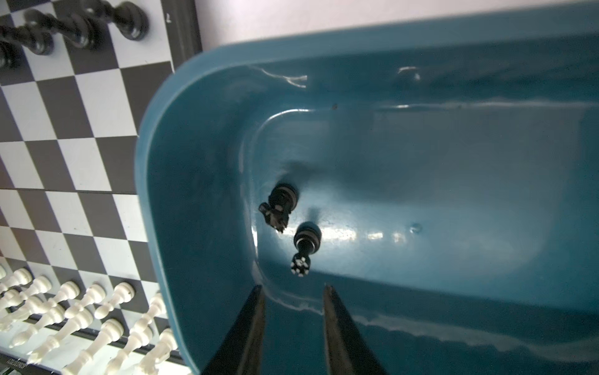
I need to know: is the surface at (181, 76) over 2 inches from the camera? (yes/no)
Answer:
yes
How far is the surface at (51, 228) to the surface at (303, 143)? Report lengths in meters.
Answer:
0.230 meters
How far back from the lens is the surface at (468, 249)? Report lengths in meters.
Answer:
I'd say 0.120 meters.
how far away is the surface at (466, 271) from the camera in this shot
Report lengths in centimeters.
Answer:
12.4 centimeters.
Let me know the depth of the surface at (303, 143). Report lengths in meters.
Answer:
About 0.124 meters.
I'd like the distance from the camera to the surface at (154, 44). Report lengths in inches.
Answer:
Estimated at 4.4 inches.
